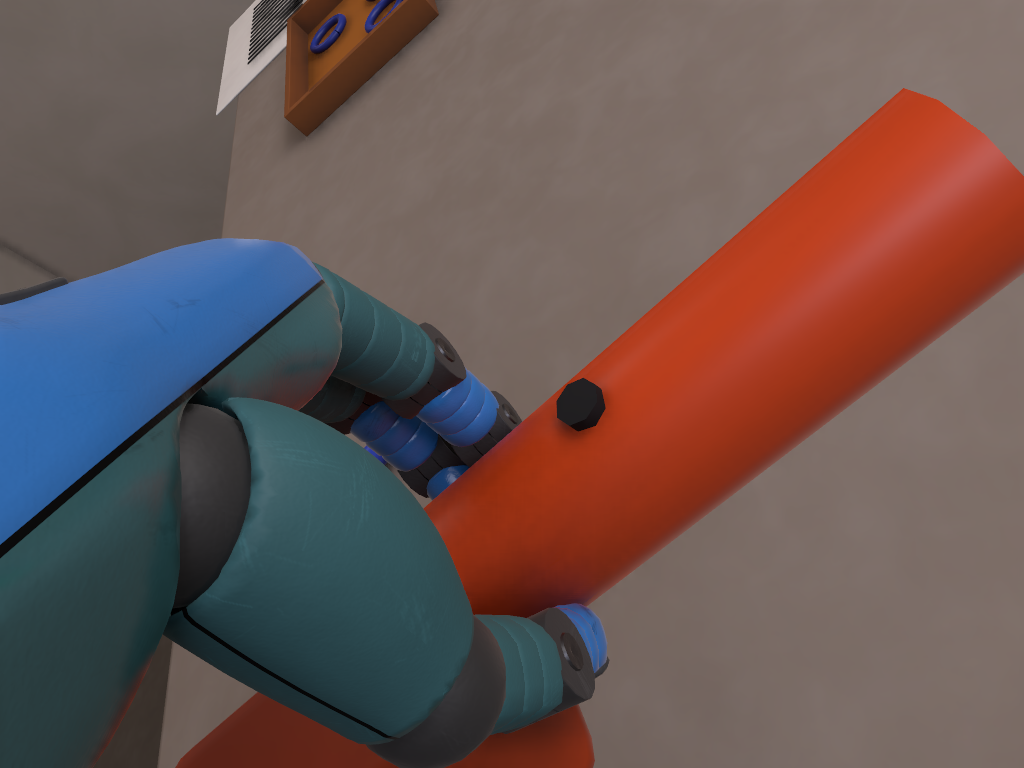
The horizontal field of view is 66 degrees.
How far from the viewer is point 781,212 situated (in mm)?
144

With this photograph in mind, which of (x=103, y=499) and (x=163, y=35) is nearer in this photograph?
(x=103, y=499)

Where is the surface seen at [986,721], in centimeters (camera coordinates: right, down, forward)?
(15.2, 10.8, 25.2)

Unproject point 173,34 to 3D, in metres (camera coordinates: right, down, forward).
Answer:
(-0.950, -0.981, 2.216)

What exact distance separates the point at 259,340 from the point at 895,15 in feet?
1.453

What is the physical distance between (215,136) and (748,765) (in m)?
2.547

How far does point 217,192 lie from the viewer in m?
2.582

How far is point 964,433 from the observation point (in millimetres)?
299

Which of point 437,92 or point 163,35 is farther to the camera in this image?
point 163,35

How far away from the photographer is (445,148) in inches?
26.32

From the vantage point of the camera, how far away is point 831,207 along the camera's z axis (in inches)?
5.37

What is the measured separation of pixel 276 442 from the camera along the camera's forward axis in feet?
0.280

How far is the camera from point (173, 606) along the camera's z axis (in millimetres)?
84

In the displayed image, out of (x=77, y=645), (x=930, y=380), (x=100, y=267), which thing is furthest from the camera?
(x=100, y=267)

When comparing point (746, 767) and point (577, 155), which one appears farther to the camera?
point (577, 155)

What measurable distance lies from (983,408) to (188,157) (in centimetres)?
258.9

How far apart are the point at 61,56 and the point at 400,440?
253.6cm

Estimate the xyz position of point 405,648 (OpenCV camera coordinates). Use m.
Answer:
(-0.013, 0.031, 0.094)

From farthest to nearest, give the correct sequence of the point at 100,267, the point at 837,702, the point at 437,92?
the point at 100,267 > the point at 437,92 > the point at 837,702

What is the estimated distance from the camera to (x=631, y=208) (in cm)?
48.1

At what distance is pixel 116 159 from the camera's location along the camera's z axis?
8.012 ft

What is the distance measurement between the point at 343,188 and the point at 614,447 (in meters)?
0.668

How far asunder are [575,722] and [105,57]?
2567 millimetres
